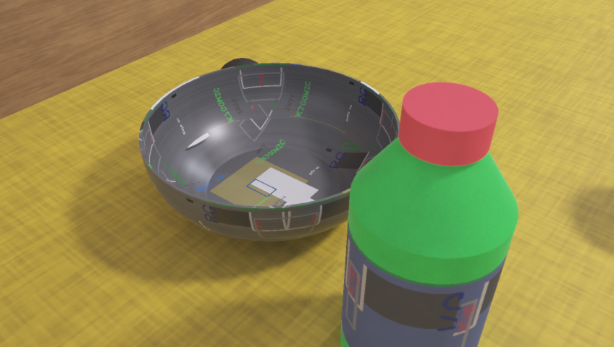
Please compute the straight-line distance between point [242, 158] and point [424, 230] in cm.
20
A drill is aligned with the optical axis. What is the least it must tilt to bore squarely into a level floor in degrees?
52
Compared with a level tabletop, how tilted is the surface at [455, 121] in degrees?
0
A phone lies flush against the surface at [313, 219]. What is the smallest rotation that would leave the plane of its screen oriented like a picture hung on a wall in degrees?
8
